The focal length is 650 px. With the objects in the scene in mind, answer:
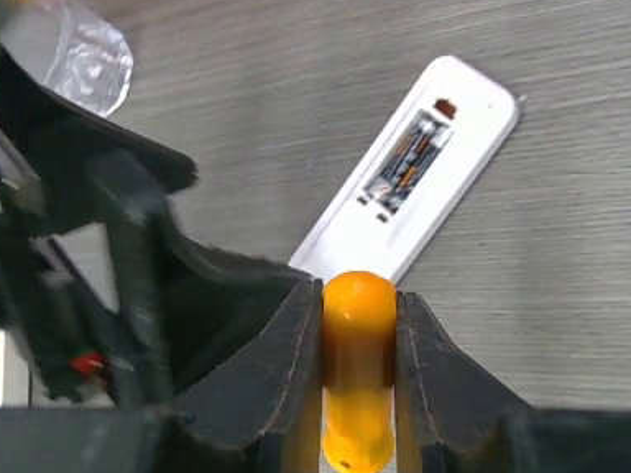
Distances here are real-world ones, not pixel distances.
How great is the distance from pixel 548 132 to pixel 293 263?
0.132 m

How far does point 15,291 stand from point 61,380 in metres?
0.040

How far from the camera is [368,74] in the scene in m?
0.323

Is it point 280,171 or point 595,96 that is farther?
point 280,171

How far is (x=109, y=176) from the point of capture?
158mm

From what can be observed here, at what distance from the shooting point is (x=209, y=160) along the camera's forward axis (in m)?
0.371

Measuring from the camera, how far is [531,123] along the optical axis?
0.275 metres

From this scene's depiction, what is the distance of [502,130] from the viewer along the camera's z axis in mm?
268

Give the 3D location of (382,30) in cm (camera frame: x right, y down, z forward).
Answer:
(3.4, -10.4, 32.2)

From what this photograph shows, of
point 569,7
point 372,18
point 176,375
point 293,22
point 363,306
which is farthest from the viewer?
point 293,22

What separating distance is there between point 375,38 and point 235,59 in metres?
0.089

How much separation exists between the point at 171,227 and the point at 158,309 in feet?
0.088

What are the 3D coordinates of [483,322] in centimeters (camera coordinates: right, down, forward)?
(7.3, 3.7, 27.5)

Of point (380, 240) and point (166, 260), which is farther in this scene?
point (380, 240)

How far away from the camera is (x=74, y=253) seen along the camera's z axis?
418mm

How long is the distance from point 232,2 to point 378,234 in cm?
18.2

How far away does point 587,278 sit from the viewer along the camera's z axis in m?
0.254

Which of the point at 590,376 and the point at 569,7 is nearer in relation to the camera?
the point at 590,376

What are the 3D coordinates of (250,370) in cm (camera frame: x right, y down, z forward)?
(-0.9, 2.0, 9.6)

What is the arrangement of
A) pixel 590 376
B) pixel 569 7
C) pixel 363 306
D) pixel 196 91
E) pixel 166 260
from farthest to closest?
pixel 196 91, pixel 569 7, pixel 590 376, pixel 166 260, pixel 363 306

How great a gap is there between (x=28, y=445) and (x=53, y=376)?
18.1 centimetres

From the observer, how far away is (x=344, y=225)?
0.295 metres

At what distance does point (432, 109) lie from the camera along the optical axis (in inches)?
11.05
